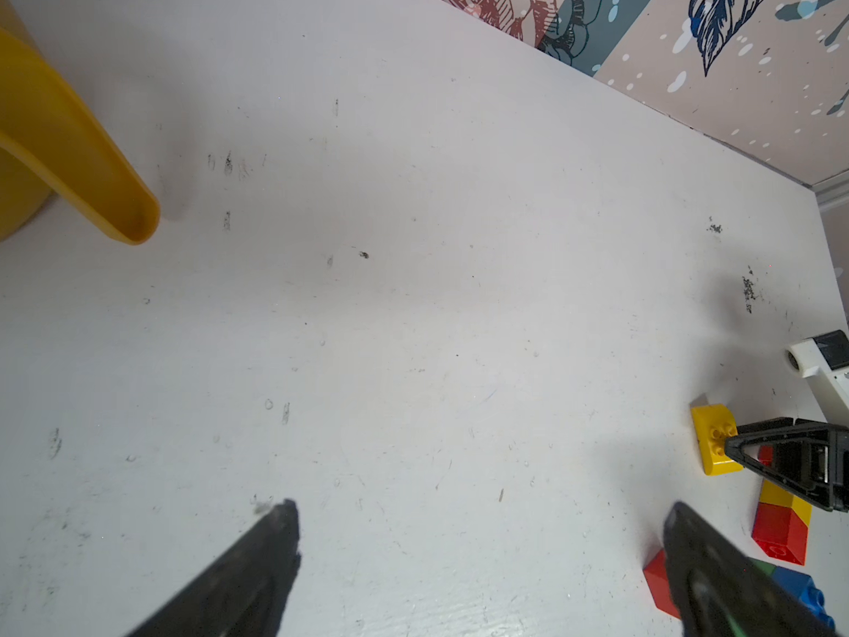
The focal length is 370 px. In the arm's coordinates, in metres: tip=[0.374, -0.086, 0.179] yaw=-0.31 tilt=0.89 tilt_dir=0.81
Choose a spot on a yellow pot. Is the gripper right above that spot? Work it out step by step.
Yellow pot: at (47, 139)
Going straight down, the gripper lands at: (356, 470)
Gap right in the image ≈ -0.131 m
Gap up in the image ≈ 0.111 m
Image right, in the arm's axes = (cos(yaw), sin(yaw)) = (cos(-0.31), sin(-0.31)) = (0.952, -0.305)
Image up, in the arm's axes = (-sin(yaw), cos(yaw)) = (0.305, 0.952)
Move = gap right × image right + gap up × image up = -0.131 × (0.952, -0.305) + 0.111 × (0.305, 0.952) = (-0.091, 0.146) m
New position = tip + move = (0.374, -0.086) + (-0.091, 0.146) = (0.283, 0.060) m
Distance to move = √((-0.091)² + 0.146²) = 0.172 m
Lined up (within 0.02 m)? 0.172 ≥ 0.02, so no
